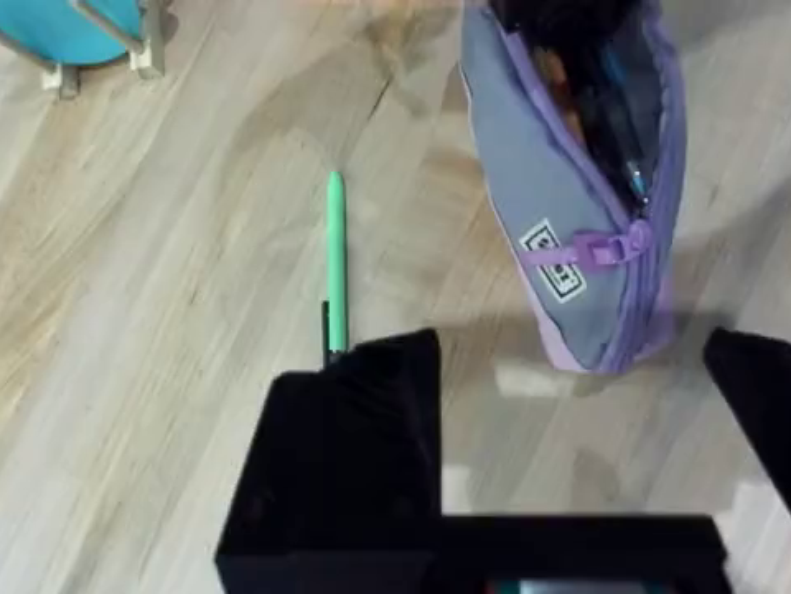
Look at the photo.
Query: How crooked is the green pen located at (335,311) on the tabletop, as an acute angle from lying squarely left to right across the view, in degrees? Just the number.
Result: 89
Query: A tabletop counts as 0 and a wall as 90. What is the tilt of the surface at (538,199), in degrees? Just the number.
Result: 45
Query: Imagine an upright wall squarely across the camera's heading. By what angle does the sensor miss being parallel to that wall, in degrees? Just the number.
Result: 74
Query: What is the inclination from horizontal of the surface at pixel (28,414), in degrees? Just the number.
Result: 0
